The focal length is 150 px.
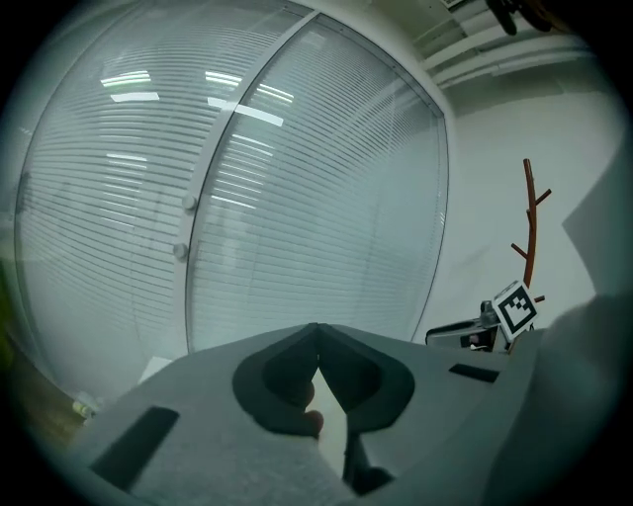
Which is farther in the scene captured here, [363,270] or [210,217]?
[363,270]

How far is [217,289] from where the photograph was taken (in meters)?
0.328

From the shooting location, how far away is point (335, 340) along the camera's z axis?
8.1 cm

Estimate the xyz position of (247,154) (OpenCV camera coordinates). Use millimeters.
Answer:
(-173, -239, 312)

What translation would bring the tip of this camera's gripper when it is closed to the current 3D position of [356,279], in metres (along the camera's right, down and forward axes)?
(0.126, 0.043, 0.388)

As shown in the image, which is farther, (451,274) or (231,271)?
(451,274)

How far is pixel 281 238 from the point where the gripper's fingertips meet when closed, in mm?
300

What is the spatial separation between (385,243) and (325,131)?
1.418ft

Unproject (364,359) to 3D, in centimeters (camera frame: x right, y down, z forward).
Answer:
(2.3, 5.3, 6.1)

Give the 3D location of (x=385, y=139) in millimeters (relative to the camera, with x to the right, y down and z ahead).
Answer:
(264, -437, 475)

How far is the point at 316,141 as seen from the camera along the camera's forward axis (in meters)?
0.375

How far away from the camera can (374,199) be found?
48.5 cm

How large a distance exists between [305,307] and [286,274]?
0.408ft

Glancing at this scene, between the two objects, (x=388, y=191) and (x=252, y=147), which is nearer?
(x=252, y=147)

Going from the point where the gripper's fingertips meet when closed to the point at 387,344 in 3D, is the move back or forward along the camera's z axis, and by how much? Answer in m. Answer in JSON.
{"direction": "back", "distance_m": 0.042}

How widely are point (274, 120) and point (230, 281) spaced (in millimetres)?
443

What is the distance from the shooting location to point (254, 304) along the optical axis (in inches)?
14.69

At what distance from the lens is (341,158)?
0.415 meters

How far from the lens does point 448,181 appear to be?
2.365 feet

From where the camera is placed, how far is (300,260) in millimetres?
408

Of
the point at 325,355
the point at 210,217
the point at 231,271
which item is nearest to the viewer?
the point at 325,355

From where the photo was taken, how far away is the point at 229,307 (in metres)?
0.346

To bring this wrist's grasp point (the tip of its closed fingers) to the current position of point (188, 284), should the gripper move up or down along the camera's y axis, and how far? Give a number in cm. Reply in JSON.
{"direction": "down", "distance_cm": 2.7}

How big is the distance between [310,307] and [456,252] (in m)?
0.858

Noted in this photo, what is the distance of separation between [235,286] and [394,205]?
0.600 metres

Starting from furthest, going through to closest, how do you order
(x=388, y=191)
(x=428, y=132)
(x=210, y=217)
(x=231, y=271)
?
(x=428, y=132) → (x=388, y=191) → (x=231, y=271) → (x=210, y=217)
